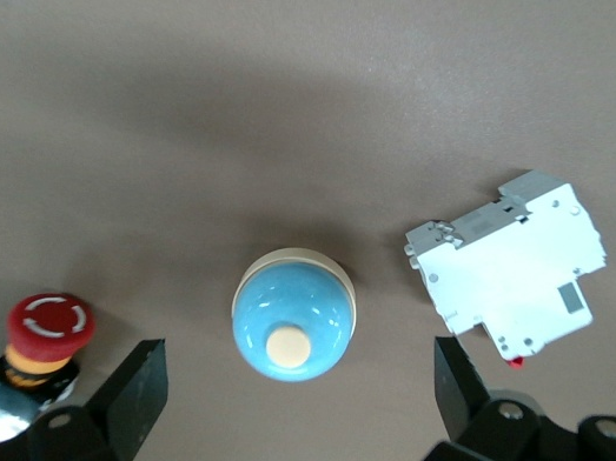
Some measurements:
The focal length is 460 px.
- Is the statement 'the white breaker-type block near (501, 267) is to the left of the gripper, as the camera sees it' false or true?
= false
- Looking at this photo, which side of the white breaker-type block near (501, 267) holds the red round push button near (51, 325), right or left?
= left
